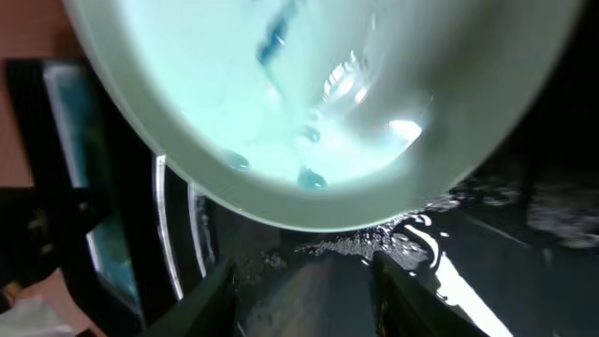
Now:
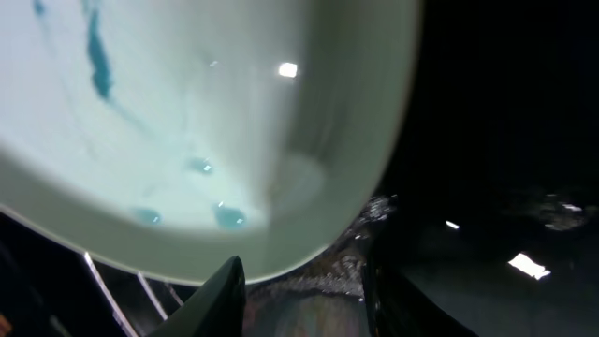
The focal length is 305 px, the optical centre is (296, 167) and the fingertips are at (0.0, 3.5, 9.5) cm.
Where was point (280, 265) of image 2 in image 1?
[337, 225]
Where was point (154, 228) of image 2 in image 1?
[240, 172]
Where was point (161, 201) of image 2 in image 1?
[256, 153]
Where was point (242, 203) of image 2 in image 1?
[329, 172]
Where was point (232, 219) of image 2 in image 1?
[312, 182]
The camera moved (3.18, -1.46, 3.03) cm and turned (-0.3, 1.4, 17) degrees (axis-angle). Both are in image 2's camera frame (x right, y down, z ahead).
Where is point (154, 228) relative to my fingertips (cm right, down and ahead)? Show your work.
Same point in image 1: (240, 172)
Lens distortion: small
Corrected for the turn = (240, 172) rotated by (0.3, -1.4, -17) degrees = (236, 188)
Disparity in x = 236 - 154 = 82 px
Pixels from centre = 236 - 296 = -60 px
Depth = (focal length * move right - pixels from centre * move ahead) / disparity = (305 * 3.18 - (-60) * 3.03) / 82 = (969.9 - (-181.8)) / 82 = 1151.7 / 82 = 14.0 cm
Right of the camera = (x - centre x) * depth / focal length = (154 - 296) * 14.0 / 305 = -6.5 cm
Down from the camera = (y - centre y) * depth / focal length = (228 - 167) * 14.0 / 305 = 2.8 cm
Offset = (right, down, depth) - fingertips = (-6.5, 2.8, 14.0) - (0.0, 3.5, 9.5) = (-6.5, -0.7, 4.5) cm
Would closing now pinch that exact spot? no
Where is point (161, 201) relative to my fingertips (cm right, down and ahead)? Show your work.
Same point in image 1: (256, 153)
Lens distortion: small
Corrected for the turn = (256, 153) rotated by (0.3, -1.4, -17) degrees = (246, 165)
Disparity in x = 246 - 161 = 85 px
Pixels from centre = 246 - 296 = -50 px
Depth = (focal length * move right - pixels from centre * move ahead) / disparity = (305 * 3.18 - (-50) * 3.03) / 85 = (969.9 - (-151.5)) / 85 = 1121.4 / 85 = 13.2 cm
Right of the camera = (x - centre x) * depth / focal length = (161 - 296) * 13.2 / 305 = -5.8 cm
Down from the camera = (y - centre y) * depth / focal length = (201 - 167) * 13.2 / 305 = 1.5 cm
Offset = (right, down, depth) - fingertips = (-5.8, 1.5, 13.2) - (0.0, 3.5, 9.5) = (-5.8, -2.0, 3.7) cm
Would closing now pinch that exact spot? no
